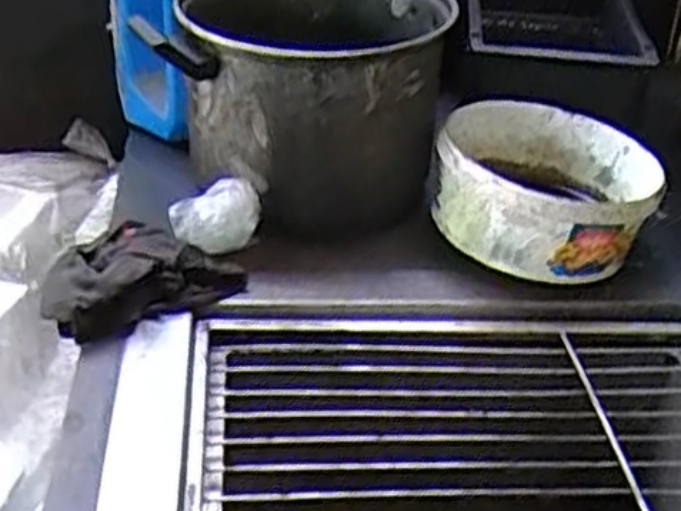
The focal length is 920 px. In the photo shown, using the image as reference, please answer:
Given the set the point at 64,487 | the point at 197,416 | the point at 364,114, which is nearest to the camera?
the point at 64,487

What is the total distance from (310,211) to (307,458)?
255 mm

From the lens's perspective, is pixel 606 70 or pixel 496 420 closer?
pixel 496 420

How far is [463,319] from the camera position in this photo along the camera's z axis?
2.571ft

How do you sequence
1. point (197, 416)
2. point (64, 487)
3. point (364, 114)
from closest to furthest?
point (64, 487) → point (197, 416) → point (364, 114)

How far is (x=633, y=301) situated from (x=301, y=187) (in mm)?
307

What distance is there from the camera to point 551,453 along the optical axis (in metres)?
0.669

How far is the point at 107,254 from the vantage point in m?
0.718

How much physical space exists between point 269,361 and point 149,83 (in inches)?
16.68

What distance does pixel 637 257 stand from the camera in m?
0.857

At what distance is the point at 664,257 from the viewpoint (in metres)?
0.865

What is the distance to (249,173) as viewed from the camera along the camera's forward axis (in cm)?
82.1

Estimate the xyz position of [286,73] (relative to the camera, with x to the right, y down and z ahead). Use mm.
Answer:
(-44, -149, 748)

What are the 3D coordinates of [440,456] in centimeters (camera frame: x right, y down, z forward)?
(7.1, 14.3, 66.3)

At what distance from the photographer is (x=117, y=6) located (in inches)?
39.36

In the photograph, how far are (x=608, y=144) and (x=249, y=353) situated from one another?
40.5 cm

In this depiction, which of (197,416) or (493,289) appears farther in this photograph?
(493,289)

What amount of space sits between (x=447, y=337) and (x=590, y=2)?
583mm

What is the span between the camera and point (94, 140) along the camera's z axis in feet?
4.373

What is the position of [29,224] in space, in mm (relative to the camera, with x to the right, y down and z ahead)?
(-399, -39, 1168)

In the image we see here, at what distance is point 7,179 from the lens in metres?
1.191

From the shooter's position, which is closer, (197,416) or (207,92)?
(197,416)

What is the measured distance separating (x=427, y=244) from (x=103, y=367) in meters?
0.318
